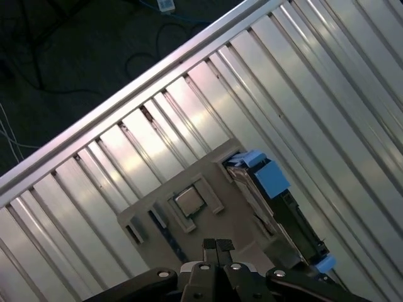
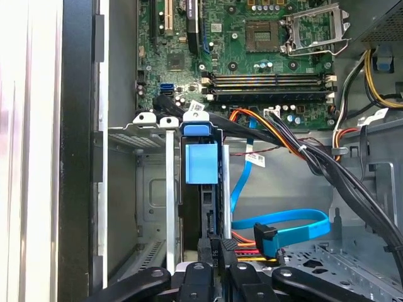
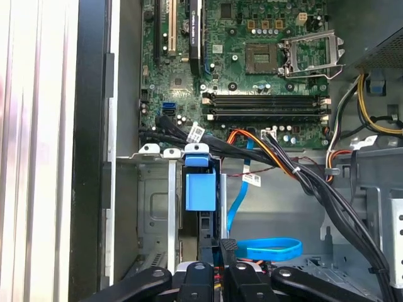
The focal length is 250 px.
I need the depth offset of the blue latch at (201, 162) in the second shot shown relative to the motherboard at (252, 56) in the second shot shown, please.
-149 millimetres
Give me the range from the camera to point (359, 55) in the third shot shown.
272 millimetres
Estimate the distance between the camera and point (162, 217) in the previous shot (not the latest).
313 millimetres
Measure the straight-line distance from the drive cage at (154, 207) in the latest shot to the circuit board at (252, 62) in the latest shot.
231 millimetres
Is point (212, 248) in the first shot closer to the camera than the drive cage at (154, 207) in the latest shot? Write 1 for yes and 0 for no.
1
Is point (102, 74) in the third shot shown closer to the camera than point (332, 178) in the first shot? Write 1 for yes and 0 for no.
1
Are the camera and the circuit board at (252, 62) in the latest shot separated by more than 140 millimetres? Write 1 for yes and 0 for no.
1
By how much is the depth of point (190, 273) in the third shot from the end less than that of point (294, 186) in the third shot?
219 millimetres
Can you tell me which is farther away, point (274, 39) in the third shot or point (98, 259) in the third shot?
point (274, 39) in the third shot
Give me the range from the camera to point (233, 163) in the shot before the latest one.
314 millimetres
